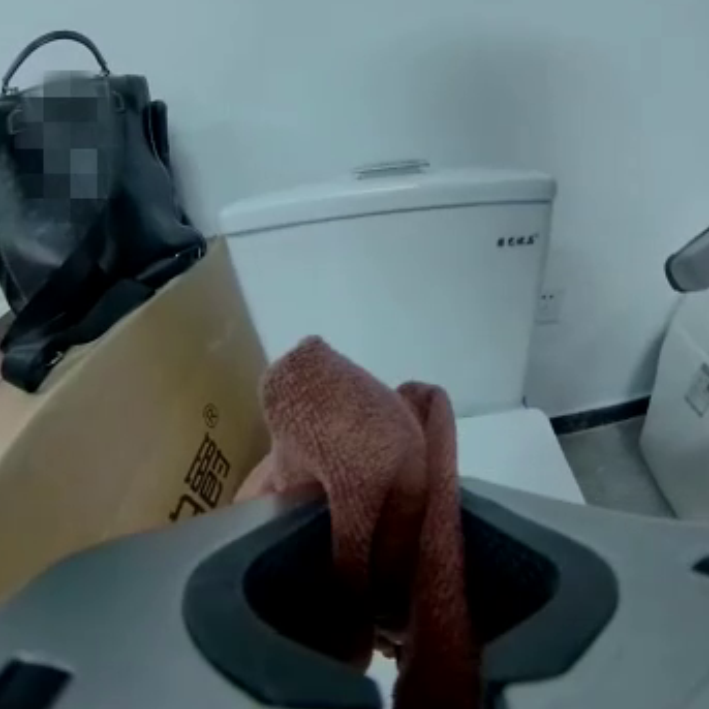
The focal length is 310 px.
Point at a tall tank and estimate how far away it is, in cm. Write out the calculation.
Pixel: (418, 269)
Opposite edges: (242, 285), (538, 294)
Size in the image = sqrt((538 - 242)**2 + (294 - 285)**2) = 296 px
True size ~ 33.4 cm
Depth = focal length * true size / size in the image = 310 * 33.4 / 296 = 35.0 cm
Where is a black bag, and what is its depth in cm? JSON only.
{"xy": [118, 244], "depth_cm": 27.7}
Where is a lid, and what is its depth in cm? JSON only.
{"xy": [381, 189], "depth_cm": 27.7}
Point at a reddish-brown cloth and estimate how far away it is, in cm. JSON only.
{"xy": [381, 451], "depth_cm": 8.2}
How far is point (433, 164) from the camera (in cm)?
45.3
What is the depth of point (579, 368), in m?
0.708
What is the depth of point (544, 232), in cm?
31.1
